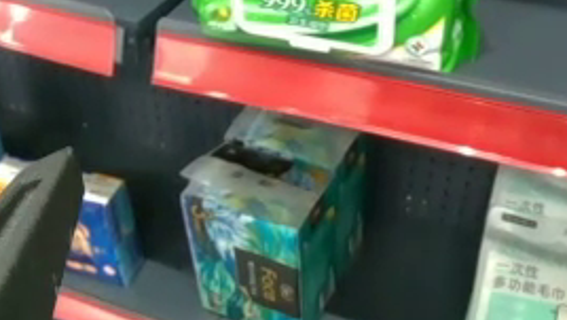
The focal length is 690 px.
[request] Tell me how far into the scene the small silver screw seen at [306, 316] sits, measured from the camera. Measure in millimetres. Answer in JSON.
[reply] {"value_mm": null}
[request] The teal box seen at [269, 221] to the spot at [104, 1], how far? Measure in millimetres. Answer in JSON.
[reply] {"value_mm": 250}
